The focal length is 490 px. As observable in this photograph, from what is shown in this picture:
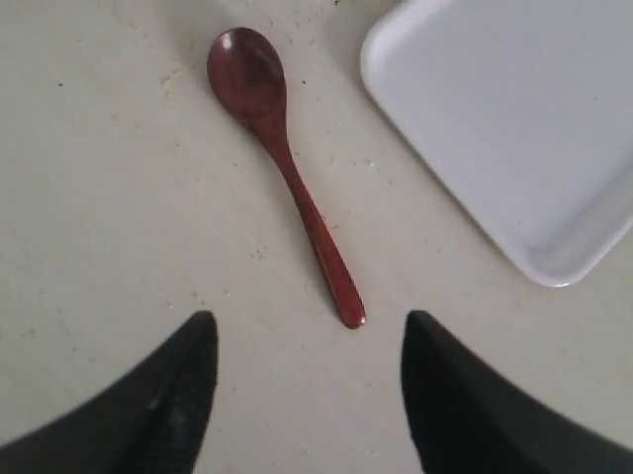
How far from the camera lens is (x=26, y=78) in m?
0.266

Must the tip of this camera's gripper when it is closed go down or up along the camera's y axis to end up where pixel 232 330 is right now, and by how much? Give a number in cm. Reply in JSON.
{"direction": "down", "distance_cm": 3.2}

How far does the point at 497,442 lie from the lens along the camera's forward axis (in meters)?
0.068

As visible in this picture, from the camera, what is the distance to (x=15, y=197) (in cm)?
25.9

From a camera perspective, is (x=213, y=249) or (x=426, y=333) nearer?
(x=426, y=333)

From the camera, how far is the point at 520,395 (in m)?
0.083

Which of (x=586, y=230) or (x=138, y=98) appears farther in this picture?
(x=586, y=230)

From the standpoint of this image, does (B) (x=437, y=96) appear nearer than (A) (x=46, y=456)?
No

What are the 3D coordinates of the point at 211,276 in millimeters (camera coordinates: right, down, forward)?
(-57, 34, 272)

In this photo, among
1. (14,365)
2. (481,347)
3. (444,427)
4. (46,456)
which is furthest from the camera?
(481,347)

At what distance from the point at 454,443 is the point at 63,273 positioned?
9.19 inches

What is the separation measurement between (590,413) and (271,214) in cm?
23.2

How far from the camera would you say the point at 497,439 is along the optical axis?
0.069m

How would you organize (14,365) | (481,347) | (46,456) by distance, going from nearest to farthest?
(46,456)
(14,365)
(481,347)

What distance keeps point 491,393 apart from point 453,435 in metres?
0.011

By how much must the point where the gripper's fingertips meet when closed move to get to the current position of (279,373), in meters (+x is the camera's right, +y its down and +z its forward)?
(-0.019, 0.056, 0.153)

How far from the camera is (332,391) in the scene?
277 millimetres

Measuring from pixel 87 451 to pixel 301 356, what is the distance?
0.221 m

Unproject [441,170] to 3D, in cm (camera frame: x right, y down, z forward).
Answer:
(7.8, -2.8, 30.0)

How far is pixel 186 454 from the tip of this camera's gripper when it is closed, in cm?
3.8

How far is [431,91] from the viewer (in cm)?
30.7

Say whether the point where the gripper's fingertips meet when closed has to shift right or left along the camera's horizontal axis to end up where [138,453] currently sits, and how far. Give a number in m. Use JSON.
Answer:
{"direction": "left", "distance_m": 0.023}

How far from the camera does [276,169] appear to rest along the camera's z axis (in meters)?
0.285

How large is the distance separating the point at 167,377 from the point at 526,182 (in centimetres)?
28.4

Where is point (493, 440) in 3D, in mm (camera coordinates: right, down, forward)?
(25, 32, 69)

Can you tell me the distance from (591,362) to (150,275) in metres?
0.272

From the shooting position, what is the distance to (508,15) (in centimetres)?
32.3
